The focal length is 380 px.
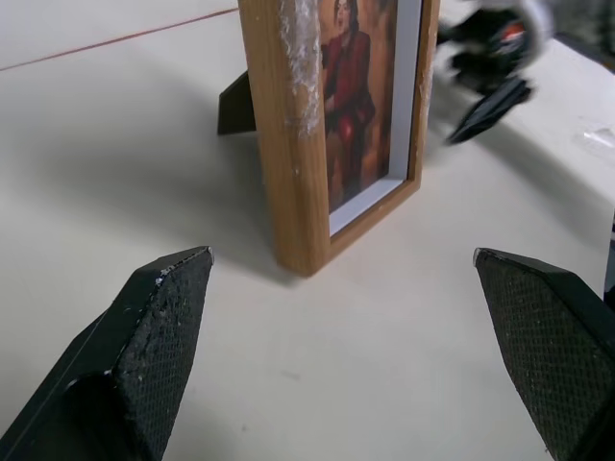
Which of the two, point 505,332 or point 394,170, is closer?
point 505,332

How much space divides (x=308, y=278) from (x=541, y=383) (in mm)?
141

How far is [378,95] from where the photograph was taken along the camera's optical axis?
0.708 ft

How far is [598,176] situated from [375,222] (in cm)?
28.8

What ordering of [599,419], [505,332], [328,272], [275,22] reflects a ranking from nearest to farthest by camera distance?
[599,419]
[505,332]
[275,22]
[328,272]

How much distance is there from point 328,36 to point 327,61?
0.01 m

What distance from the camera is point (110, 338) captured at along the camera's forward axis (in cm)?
6.0

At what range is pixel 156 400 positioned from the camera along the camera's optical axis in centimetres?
6.6

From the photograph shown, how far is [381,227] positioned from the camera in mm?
252

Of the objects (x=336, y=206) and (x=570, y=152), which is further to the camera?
(x=570, y=152)

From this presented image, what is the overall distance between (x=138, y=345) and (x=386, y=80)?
0.664ft

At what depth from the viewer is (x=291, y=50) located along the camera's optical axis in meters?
0.13

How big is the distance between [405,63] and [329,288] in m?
0.14

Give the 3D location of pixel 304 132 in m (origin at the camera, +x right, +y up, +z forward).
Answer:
(-0.001, 0.040, 0.151)

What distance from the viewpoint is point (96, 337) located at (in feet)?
0.20

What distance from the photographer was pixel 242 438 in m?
0.14

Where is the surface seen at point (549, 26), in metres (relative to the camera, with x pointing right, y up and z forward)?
(0.172, 0.147, 0.266)

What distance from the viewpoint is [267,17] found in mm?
128

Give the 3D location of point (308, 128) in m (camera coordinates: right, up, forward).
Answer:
(0.001, 0.042, 0.151)

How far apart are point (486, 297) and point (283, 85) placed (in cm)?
9.9

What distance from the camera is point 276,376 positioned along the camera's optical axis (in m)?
0.16

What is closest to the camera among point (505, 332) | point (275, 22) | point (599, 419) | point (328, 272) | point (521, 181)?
point (599, 419)

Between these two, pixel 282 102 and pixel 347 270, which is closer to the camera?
pixel 282 102
